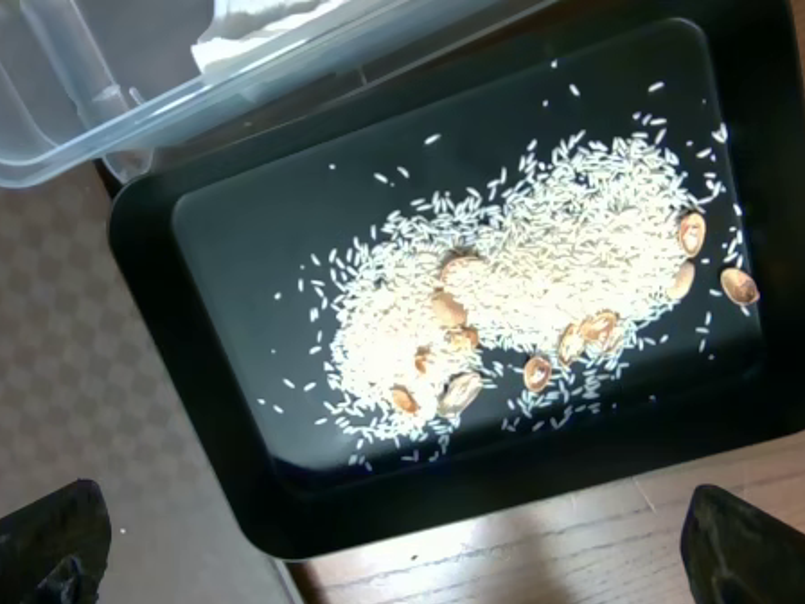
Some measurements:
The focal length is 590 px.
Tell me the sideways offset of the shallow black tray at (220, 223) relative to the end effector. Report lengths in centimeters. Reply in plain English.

Probably 8.1 cm to the left.

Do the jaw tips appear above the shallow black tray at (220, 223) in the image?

No.

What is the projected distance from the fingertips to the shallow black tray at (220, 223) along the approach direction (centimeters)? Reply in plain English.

Around 19.7 cm forward.

